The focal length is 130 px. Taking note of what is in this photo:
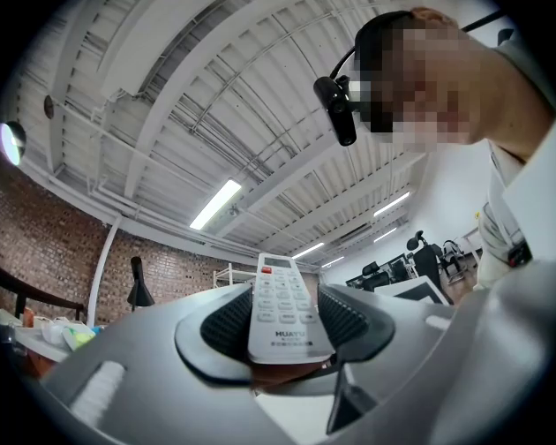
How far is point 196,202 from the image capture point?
2335 millimetres

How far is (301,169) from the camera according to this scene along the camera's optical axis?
6.320 ft

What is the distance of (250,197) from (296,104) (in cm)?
163.6

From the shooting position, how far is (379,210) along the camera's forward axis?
9.688 feet

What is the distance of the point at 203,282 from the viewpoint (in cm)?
243.8

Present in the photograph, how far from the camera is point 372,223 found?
182.42 inches

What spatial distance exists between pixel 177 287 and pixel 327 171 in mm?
3596

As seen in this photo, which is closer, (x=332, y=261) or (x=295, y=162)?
(x=295, y=162)

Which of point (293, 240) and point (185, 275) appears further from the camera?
point (293, 240)

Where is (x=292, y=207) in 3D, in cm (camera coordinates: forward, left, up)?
(311.2, -34.2, 34.3)

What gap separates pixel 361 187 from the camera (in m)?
2.84

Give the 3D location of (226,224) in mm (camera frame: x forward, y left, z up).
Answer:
(2556, 1021, -45)

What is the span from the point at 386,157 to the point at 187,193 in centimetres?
425.6

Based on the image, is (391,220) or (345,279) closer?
(391,220)

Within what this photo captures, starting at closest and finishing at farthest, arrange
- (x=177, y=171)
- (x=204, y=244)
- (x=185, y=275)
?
(x=177, y=171) → (x=185, y=275) → (x=204, y=244)

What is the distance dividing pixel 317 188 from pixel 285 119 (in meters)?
1.56

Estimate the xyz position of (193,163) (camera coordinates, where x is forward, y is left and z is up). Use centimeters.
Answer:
(175.9, 129.2, 89.3)

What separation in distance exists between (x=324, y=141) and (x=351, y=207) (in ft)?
8.16

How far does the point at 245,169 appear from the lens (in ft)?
6.81

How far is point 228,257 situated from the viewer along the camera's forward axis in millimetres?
3282

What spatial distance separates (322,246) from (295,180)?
12.039ft

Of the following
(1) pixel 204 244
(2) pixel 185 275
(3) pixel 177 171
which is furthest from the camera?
(1) pixel 204 244

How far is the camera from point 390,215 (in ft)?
14.11
